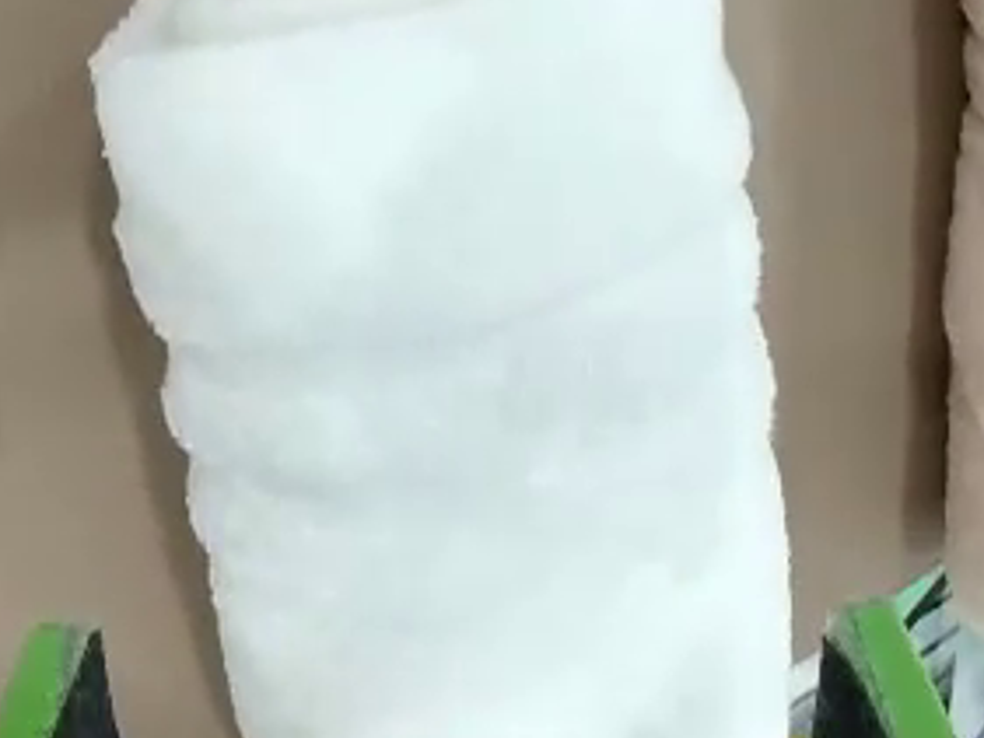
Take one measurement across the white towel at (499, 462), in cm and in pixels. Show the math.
True size ≈ 8.5 cm
Endpoints: (187, 494), (772, 435)
Size in the image = √((772 - 187)² + (494 - 435)²) = 588 px
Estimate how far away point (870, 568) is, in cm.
32.5
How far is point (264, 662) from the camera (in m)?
0.177
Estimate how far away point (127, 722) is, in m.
0.213
